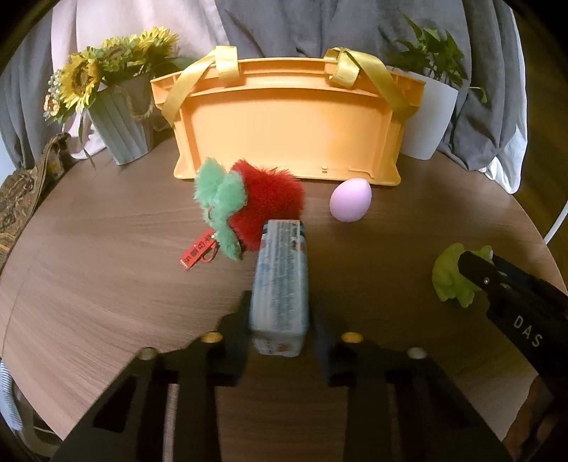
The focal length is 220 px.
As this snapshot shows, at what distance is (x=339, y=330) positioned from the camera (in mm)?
84

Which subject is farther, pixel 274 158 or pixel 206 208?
pixel 274 158

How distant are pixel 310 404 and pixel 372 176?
0.769 feet

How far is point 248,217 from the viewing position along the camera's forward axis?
150mm

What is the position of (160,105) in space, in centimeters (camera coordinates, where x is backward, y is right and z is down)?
(-17.5, -13.1, -14.7)

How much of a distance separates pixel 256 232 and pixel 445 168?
37.8 cm

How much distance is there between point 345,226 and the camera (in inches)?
7.94

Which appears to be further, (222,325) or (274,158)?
(274,158)

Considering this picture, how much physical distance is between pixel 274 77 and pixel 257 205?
128 mm

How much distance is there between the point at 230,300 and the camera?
15.4 cm

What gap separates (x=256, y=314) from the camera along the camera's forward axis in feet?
0.31

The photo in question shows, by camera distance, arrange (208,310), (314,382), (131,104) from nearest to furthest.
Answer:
(314,382), (208,310), (131,104)

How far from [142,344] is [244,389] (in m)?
0.08

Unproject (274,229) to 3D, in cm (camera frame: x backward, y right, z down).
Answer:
(-12.7, -0.4, -0.7)

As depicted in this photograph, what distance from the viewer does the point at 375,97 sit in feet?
0.51

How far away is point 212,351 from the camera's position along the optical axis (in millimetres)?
70

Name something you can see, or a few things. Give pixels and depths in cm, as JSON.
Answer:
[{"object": "pack", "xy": [280, 280], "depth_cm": 10.5}]

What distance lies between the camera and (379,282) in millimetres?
161
